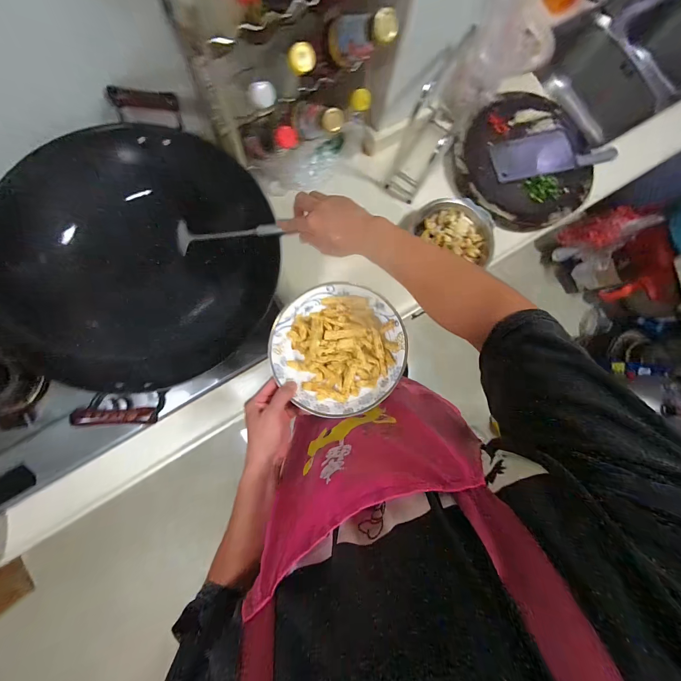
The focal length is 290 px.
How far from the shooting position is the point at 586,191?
0.734m

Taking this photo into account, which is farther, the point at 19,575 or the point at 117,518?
the point at 117,518

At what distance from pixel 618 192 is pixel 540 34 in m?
0.835

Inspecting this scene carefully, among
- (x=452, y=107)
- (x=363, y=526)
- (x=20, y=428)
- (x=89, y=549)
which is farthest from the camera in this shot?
(x=89, y=549)

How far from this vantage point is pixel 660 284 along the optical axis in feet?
4.386

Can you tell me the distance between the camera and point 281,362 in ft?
1.536

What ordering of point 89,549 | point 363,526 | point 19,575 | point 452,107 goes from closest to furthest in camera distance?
1. point 363,526
2. point 452,107
3. point 19,575
4. point 89,549

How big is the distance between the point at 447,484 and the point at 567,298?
1.903m

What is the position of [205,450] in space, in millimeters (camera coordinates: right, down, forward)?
(-930, 756, 1979)

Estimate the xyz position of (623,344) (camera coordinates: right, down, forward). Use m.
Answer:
(1.317, 0.021, 1.339)

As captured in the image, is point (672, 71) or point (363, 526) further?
point (672, 71)

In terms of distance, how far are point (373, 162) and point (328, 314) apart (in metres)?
0.498

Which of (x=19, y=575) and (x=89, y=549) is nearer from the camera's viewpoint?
(x=19, y=575)

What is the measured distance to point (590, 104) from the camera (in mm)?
1048

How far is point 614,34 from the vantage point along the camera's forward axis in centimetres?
93.1

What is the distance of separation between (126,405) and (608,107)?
1758 mm

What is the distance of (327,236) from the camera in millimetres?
413

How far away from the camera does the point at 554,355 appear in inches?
10.96

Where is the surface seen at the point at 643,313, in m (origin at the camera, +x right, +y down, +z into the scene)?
(1.529, -0.136, 1.454)

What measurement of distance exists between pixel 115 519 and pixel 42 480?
1.359 meters

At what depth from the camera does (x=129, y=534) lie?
166.5cm

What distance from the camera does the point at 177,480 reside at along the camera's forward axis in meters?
1.889

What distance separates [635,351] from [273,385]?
1.595 metres
